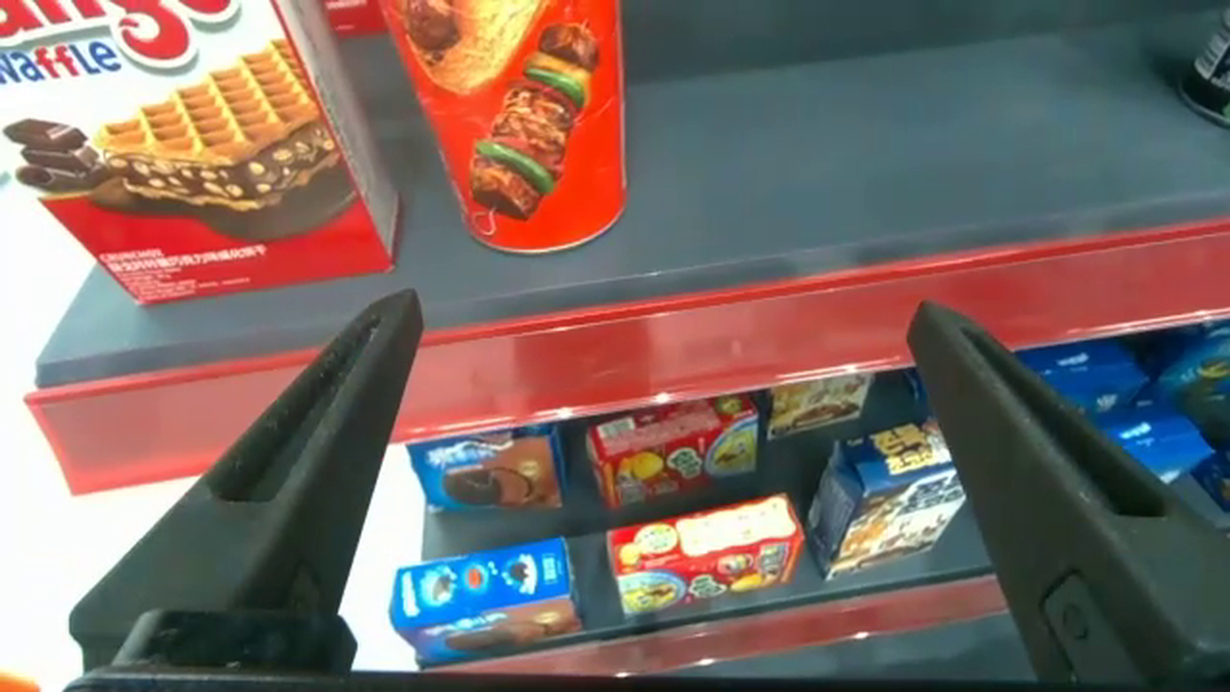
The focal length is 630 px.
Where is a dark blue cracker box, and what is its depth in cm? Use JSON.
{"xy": [485, 602], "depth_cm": 46.3}
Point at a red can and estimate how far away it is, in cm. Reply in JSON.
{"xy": [514, 60], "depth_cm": 18.4}
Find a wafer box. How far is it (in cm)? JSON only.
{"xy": [185, 143], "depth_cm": 17.8}
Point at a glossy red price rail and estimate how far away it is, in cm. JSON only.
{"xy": [604, 358], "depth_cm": 21.5}
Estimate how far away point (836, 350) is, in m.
0.226
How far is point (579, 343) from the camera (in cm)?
21.1
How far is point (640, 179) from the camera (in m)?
0.252
